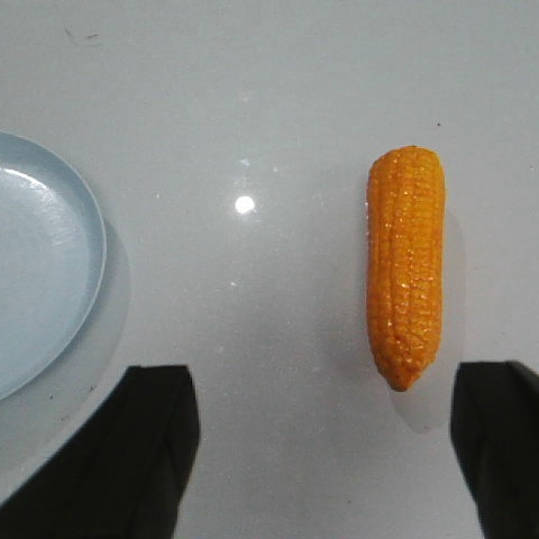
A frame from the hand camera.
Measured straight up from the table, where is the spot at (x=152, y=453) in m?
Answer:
Its height is 0.220 m.
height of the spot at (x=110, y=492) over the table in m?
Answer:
Its height is 0.226 m.
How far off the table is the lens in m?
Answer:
It's 0.305 m up.
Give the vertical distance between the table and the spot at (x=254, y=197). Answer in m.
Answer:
Its height is 0.000 m.
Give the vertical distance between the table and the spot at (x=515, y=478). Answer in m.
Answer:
Its height is 0.217 m.
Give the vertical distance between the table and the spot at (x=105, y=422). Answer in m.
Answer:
It's 0.216 m up.
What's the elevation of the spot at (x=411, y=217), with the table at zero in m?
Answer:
It's 0.047 m up.
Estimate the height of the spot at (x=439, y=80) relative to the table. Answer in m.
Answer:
Its height is 0.000 m.
